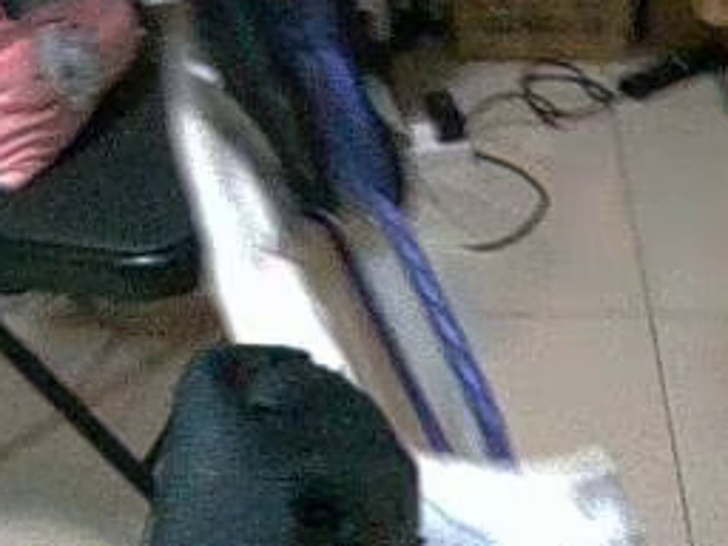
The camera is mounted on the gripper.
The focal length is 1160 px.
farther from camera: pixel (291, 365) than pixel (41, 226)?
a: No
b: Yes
a
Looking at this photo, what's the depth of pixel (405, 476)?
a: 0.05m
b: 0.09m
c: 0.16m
b
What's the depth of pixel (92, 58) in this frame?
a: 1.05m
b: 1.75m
a
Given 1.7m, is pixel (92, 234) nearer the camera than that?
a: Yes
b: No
a
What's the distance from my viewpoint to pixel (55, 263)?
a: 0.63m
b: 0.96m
b
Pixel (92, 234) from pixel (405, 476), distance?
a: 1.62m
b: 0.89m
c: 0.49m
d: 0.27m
b
